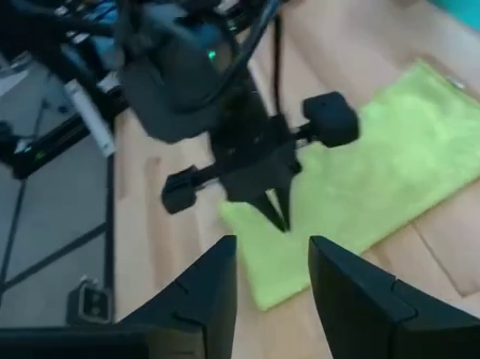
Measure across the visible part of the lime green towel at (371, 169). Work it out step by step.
Actual span ≈ 29.8 cm
Opposite edges: (241, 255), (475, 101)
Span in pixels = √((475 - 241)² + (255 - 101)²) = 280 px
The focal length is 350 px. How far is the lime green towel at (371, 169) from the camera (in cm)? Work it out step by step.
Distance from the camera = focal length × actual span / span in pixels = 350 × 29.8 / 280 = 37.2 cm
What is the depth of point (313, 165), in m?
0.415
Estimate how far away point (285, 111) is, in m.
0.485
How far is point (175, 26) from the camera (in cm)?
19.2
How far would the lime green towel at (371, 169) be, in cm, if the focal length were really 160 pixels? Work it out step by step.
Distance from the camera = focal length × actual span / span in pixels = 160 × 29.8 / 280 = 17.0 cm
